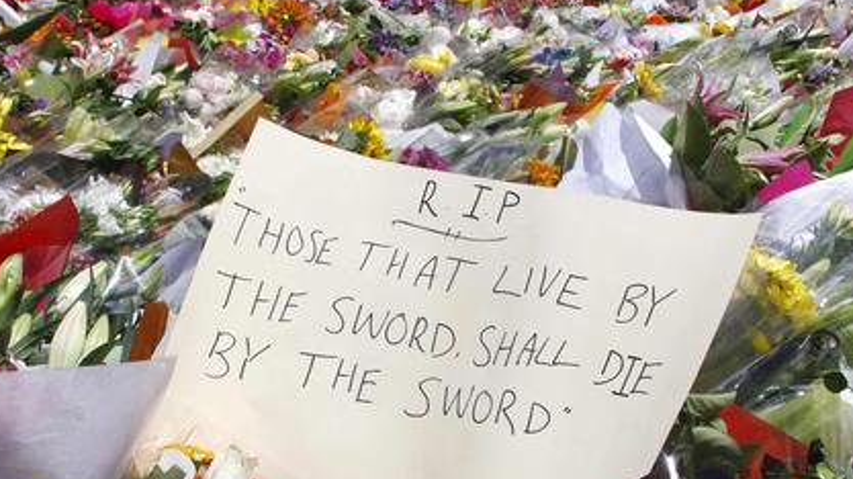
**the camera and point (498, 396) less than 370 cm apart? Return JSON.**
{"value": true}

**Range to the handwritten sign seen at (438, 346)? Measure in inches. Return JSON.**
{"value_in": 86.4}

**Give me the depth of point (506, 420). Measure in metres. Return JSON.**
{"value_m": 2.146}

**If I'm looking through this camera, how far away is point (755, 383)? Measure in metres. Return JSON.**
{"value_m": 2.264}

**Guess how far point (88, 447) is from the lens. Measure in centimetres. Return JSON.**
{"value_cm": 207.0}

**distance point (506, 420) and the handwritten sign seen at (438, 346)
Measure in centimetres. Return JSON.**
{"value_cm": 9.3}

